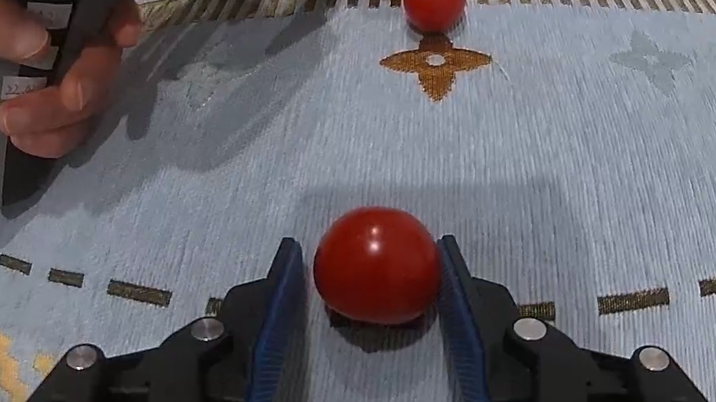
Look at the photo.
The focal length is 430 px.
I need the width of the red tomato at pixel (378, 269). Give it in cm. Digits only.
3.2
